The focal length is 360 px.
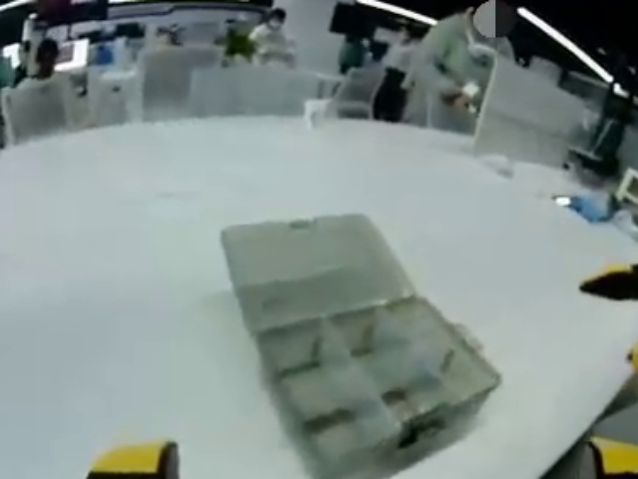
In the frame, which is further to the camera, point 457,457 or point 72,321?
point 72,321

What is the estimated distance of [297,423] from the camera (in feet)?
0.81

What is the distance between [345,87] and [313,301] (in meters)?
2.88

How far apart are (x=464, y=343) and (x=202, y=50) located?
1814 millimetres

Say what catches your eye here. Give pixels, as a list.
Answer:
- clear compartment box [350, 342]

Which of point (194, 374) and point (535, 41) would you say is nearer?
point (194, 374)

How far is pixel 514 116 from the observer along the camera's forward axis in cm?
114.4

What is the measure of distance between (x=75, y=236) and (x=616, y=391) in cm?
74.0

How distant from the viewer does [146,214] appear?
502 millimetres

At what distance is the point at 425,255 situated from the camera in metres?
0.49

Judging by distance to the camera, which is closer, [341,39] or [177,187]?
[177,187]

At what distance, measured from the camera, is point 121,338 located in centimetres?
29.7

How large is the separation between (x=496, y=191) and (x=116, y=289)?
33.61 inches

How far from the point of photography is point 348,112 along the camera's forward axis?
2989 millimetres

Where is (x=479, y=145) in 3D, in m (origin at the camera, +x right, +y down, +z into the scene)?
(0.544, -0.346, 1.147)

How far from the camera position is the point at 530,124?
1.20 metres

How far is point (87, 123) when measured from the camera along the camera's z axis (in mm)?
2179

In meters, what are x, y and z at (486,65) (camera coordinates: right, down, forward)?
(0.712, -0.823, 1.381)
